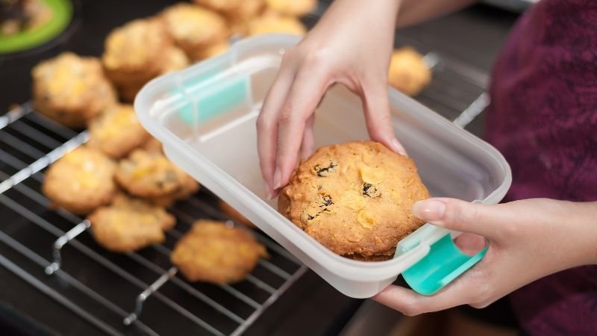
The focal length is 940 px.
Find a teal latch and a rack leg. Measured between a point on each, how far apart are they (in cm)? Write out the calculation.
Teal latch: pixel (439, 266), depth ≈ 50.6 cm
Rack leg: pixel (148, 294), depth ≈ 63.1 cm
Gap across the image ≈ 17.9 cm
Depth gap = 63.1 − 50.6 = 12.5 cm
Distance = √(gap across the image² + depth gap²) = √(17.9² + 12.5²) = 21.8 cm
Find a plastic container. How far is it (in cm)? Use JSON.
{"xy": [233, 169], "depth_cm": 59.8}
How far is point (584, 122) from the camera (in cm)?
57.7
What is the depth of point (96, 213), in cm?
67.3
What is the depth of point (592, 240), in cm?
51.8
